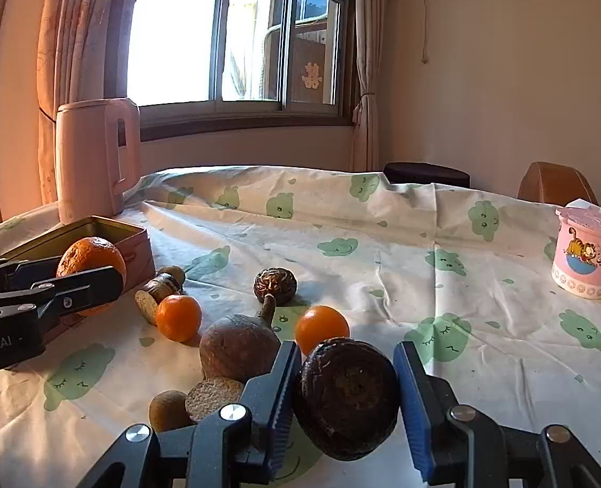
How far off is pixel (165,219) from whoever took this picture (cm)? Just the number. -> 46.2
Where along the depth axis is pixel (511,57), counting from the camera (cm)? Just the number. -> 170.9
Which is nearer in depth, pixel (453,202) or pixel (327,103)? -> pixel (453,202)
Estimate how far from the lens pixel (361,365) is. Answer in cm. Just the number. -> 9.8
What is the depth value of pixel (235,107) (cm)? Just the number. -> 162.2
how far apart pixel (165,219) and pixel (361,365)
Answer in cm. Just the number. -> 43.4
